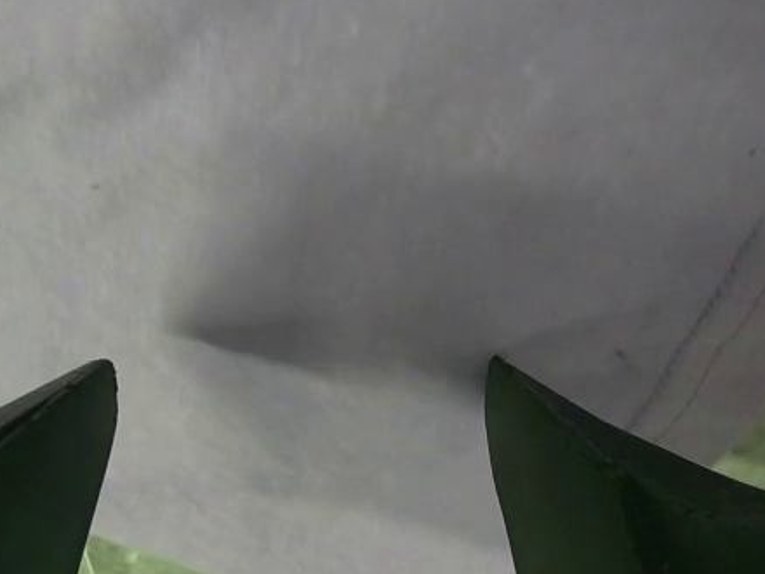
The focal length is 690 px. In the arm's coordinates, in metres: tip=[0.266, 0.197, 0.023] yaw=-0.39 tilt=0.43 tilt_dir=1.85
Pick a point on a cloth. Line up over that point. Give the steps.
Cloth: pixel (371, 136)
Spot straight below the gripper: (313, 347)
Offset right in the image: about 0.012 m
Offset up in the image: about 0.052 m
Image right, in the arm's axes = (cos(yaw), sin(yaw)) = (cos(-0.39), sin(-0.39)) = (0.925, -0.380)
Image up, in the arm's axes = (-sin(yaw), cos(yaw)) = (0.380, 0.925)
Move = offset right * image right + offset up * image up = 0.012 * (0.925, -0.380) + 0.052 * (0.380, 0.925) = (0.031, 0.044) m
New position = tip + move = (0.266, 0.197) + (0.031, 0.044) = (0.297, 0.241) m
Length of the move = sqrt(0.031^2 + 0.044^2) = 0.054 m
Lined up before moving (within 0.02 m)? 0.054 >= 0.02, so no
